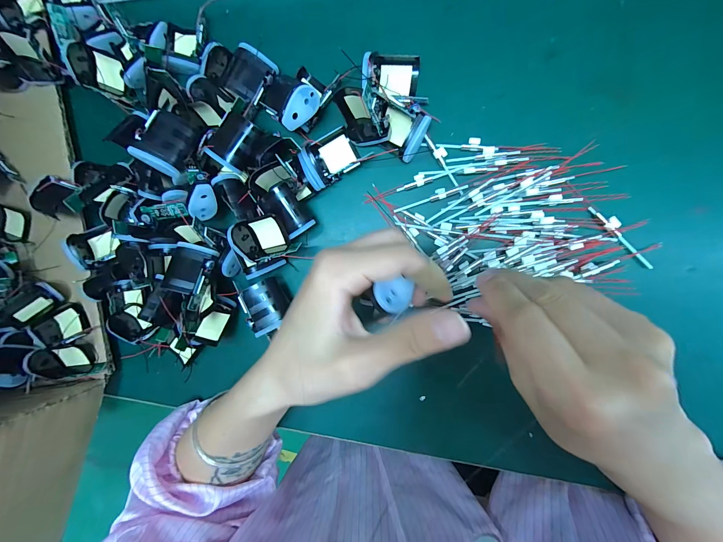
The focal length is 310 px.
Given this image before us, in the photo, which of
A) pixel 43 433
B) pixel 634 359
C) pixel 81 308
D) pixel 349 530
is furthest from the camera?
pixel 81 308

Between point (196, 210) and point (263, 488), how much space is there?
247 mm

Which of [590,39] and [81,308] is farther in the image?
[81,308]

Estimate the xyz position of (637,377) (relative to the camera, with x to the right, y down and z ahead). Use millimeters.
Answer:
(103, 40, 115)

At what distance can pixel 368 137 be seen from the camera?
25.9cm

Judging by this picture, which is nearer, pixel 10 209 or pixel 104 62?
pixel 104 62

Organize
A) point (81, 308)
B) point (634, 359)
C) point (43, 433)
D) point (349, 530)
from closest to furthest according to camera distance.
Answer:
point (634, 359) → point (349, 530) → point (43, 433) → point (81, 308)

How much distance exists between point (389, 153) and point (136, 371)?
32.4cm

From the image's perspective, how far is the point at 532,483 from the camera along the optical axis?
25.0 cm

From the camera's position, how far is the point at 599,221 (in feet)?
0.756

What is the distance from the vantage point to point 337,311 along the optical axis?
5.85 inches

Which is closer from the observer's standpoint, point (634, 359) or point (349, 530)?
point (634, 359)

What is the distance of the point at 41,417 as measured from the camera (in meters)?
0.251

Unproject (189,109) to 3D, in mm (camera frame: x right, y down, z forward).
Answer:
(-148, -139, 265)

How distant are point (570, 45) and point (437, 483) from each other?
0.362 meters

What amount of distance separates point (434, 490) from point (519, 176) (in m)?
0.262

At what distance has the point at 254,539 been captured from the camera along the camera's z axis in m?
0.230

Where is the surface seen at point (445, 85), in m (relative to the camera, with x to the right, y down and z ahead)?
(0.067, -0.148, 0.246)

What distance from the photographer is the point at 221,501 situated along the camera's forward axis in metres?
0.235

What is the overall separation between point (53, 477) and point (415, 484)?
32.2 cm

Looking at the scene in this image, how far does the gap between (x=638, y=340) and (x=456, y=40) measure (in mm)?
241

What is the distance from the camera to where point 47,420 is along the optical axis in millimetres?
257

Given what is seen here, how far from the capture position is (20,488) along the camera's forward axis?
0.834 feet
